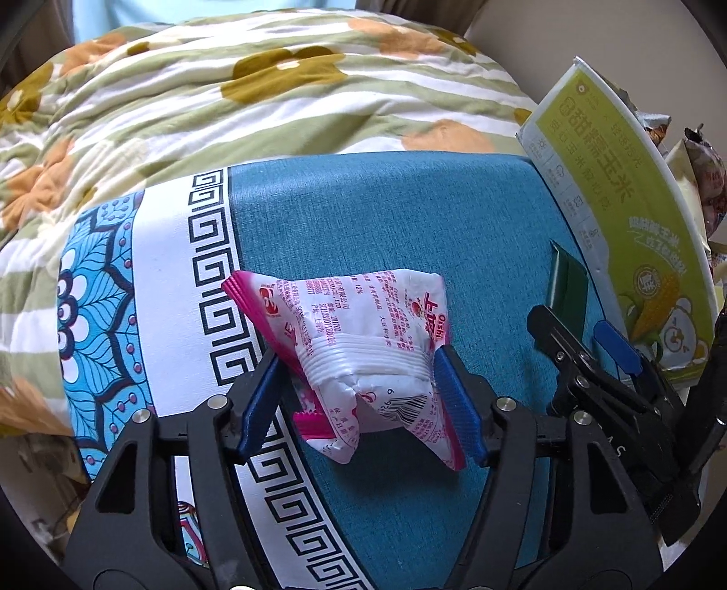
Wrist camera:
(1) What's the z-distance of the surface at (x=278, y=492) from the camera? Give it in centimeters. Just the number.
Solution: 10.3
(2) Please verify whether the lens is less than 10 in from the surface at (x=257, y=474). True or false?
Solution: True
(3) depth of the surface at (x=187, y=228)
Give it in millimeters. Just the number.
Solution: 137
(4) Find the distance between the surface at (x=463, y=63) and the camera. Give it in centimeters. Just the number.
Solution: 68.8
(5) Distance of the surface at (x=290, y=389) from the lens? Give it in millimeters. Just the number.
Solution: 122
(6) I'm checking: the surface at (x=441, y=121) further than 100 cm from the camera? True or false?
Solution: False
